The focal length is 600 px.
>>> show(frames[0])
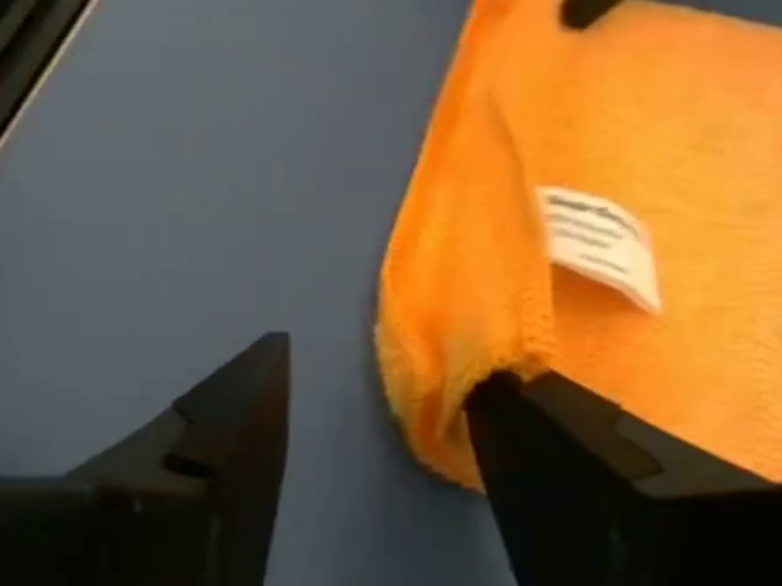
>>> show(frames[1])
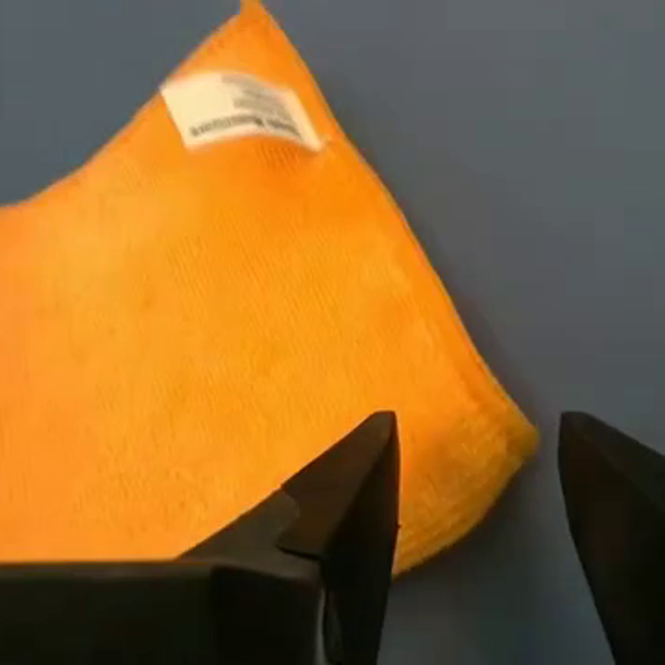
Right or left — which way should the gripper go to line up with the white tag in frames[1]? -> left
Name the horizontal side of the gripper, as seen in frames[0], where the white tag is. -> right
